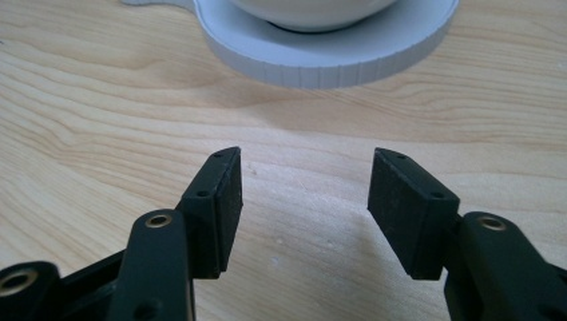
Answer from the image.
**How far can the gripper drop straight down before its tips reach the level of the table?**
1.8 centimeters

